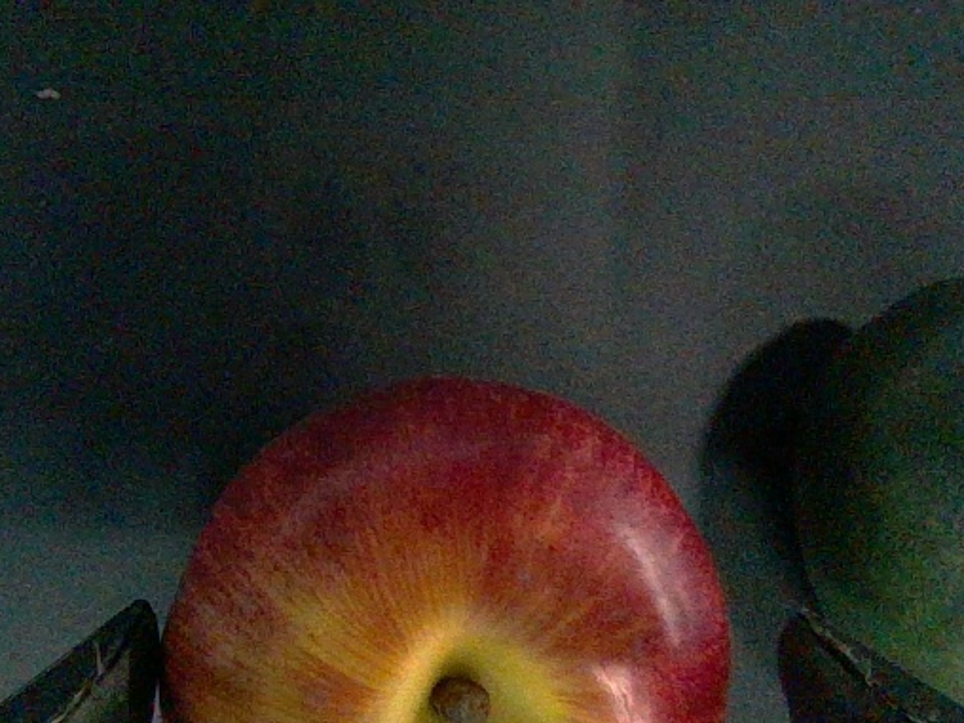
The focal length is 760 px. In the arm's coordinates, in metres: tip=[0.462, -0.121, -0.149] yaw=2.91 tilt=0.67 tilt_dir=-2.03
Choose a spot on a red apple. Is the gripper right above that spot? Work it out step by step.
Red apple: at (444, 648)
Going straight down, the gripper lands at: (465, 633)
Error right in the image ~ -0.006 m
Error up in the image ~ 0.000 m
Image right, in the arm's axes = (cos(yaw), sin(yaw)) = (cos(2.91), sin(2.91)) = (-0.973, 0.230)
Image up, in the arm's axes = (-sin(yaw), cos(yaw)) = (-0.230, -0.973)
Move = error right * image right + error up * image up = -0.006 * (-0.973, 0.230) + 0.000 * (-0.230, -0.973) = (0.006, -0.001) m
Target = tip + move = (0.462, -0.121) + (0.006, -0.001) = (0.468, -0.122) m
Length of the move = sqrt(0.006**2 + (-0.001)**2) = 0.006 m
Lined up (within 0.02 m)? 0.006 < 0.02, so yes
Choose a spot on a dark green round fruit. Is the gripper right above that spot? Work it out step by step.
Dark green round fruit: at (909, 477)
Going straight down, the gripper lands at: (465, 633)
Error right in the image ~ 0.075 m
Error up in the image ~ 0.025 m
Image right, in the arm's axes = (cos(yaw), sin(yaw)) = (cos(2.91), sin(2.91)) = (-0.973, 0.230)
Image up, in the arm's axes = (-sin(yaw), cos(yaw)) = (-0.230, -0.973)
Move = error right * image right + error up * image up = 0.075 * (-0.973, 0.230) + 0.025 * (-0.230, -0.973) = (-0.079, -0.007) m
Target = tip + move = (0.462, -0.121) + (-0.079, -0.007) = (0.383, -0.128) m
Length of the move = sqrt((-0.079)**2 + (-0.007)**2) = 0.079 m
Lined up (within 0.02 m)? 0.079 >= 0.02, so no
